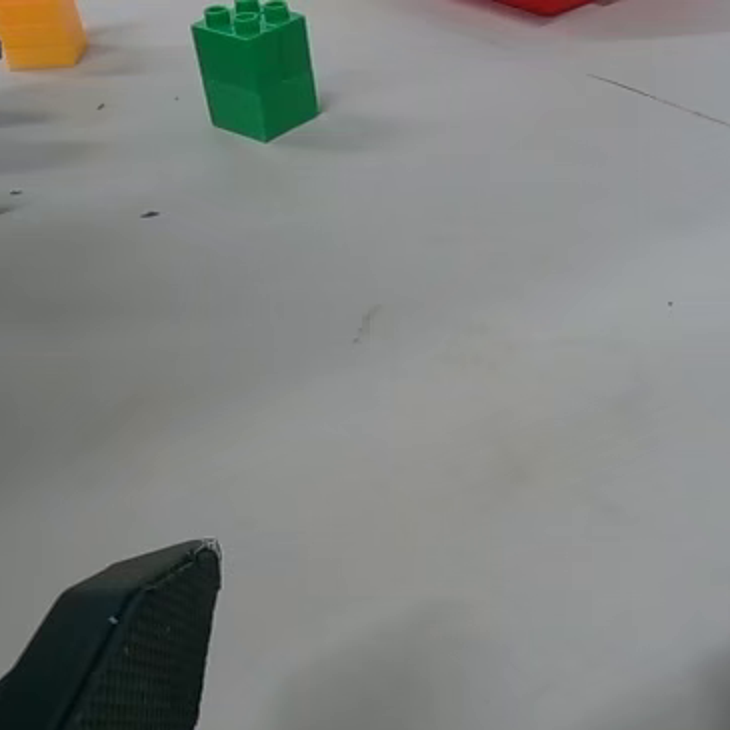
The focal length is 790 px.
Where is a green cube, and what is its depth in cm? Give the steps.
Location: (259, 67)
Opposite edges: (203, 81), (311, 59)
Size in the image = √((311 − 203)² + (81 − 59)²) = 110 px
Physical size ≈ 4.2 cm
Depth = focal length × physical size / size in the image = 790 × 4.2 / 110 = 30.2 cm
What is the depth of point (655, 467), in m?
0.17
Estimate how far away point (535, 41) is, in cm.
37.5
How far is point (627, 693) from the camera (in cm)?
13.3
